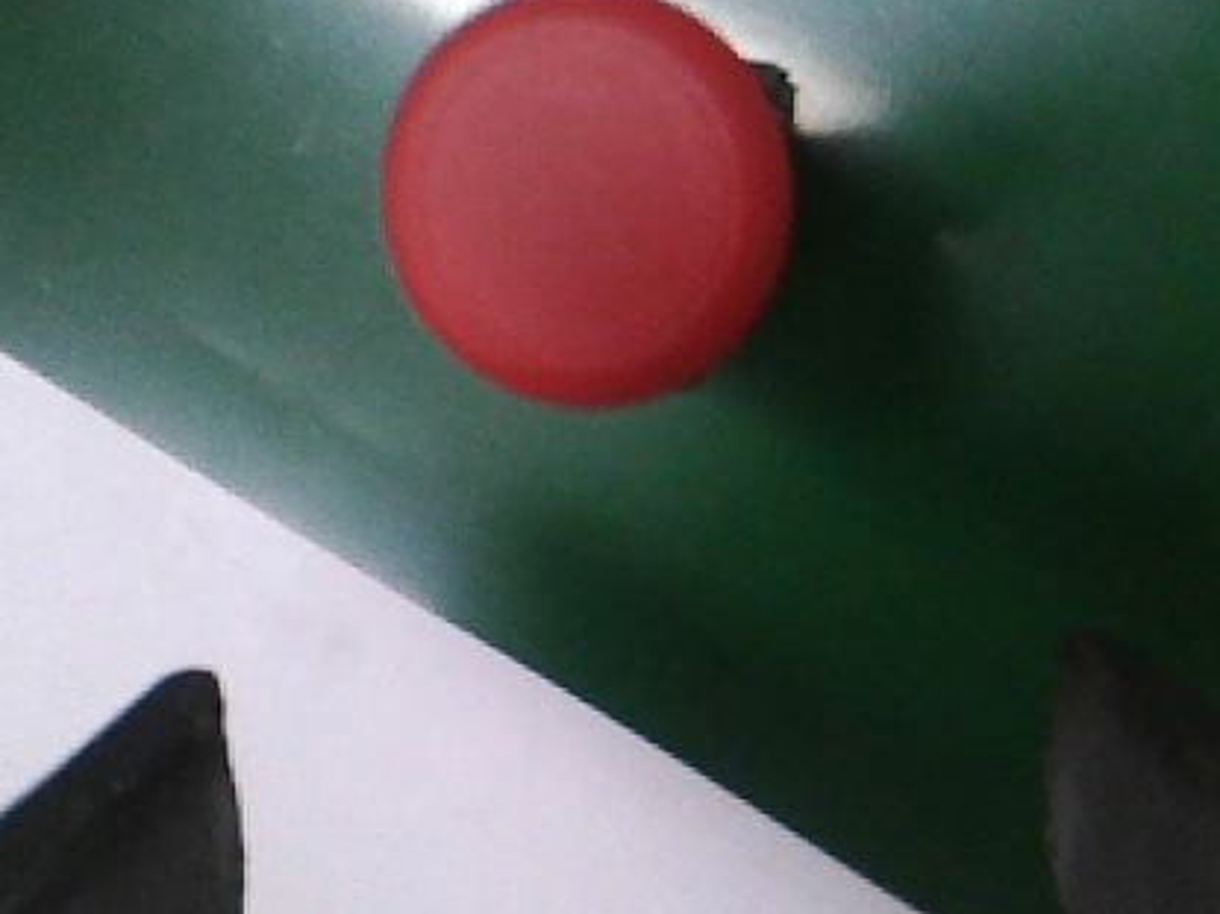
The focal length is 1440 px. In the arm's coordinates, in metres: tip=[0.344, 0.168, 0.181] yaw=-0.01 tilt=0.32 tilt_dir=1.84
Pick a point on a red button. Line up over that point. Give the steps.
Red button: pixel (586, 192)
Going straight down, the gripper lands at: (715, 562)
Offset right in the image ≈ -0.004 m
Offset up in the image ≈ 0.046 m
Image right, in the arm's axes = (cos(yaw), sin(yaw)) = (cos(-0.01), sin(-0.01)) = (1.000, -0.010)
Image up, in the arm's axes = (-sin(yaw), cos(yaw)) = (0.010, 1.000)
Move = offset right × image right + offset up × image up = -0.004 × (1.000, -0.010) + 0.046 × (0.010, 1.000) = (-0.004, 0.046) m
New position = tip + move = (0.344, 0.168) + (-0.004, 0.046) = (0.340, 0.214) m
Distance to move = √((-0.004)² + 0.046²) = 0.046 m
Already lined up (within 0.02 m)? 0.046 ≥ 0.02, so no
